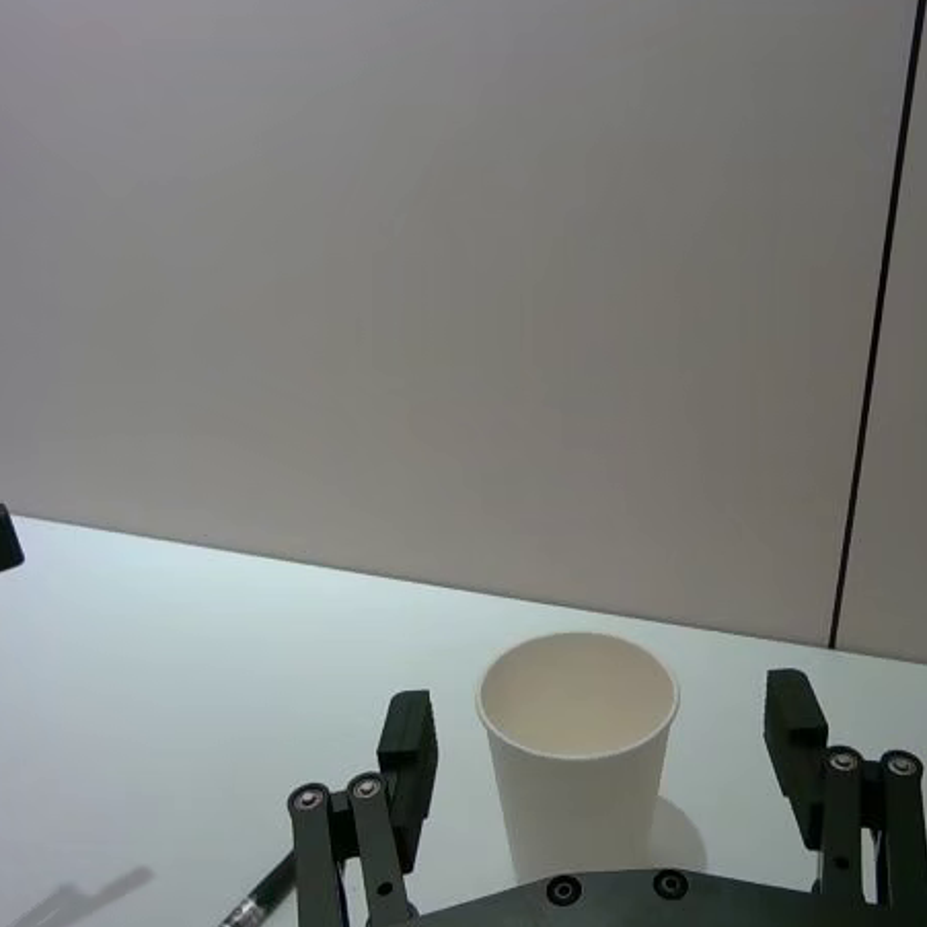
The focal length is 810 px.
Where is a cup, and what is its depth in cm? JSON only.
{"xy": [576, 763], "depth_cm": 34.5}
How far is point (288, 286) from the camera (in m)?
0.598
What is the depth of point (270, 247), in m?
0.588
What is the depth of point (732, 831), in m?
0.458
